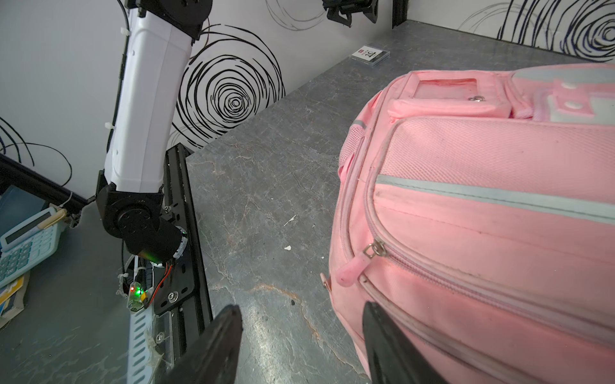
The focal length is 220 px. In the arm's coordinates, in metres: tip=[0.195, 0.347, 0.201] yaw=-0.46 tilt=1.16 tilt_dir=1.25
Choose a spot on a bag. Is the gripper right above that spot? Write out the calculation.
Bag: pixel (472, 236)
Spot straight below the gripper: (350, 349)
Error right in the image: about 0.097 m
Error up in the image: about 0.040 m
Image right, in the arm's axes = (cos(yaw), sin(yaw)) = (cos(-0.46), sin(-0.46)) = (0.896, -0.444)
Image up, in the arm's axes = (-sin(yaw), cos(yaw)) = (0.444, 0.896)
Move = error right * image right + error up * image up = 0.097 * (0.896, -0.444) + 0.040 * (0.444, 0.896) = (0.105, -0.007) m
Goal = tip + move = (0.195, 0.347) + (0.105, -0.007) = (0.300, 0.340) m
Length of the move = sqrt(0.105^2 + (-0.007)^2) = 0.105 m
Lined up (within 0.02 m)? 0.105 >= 0.02, so no
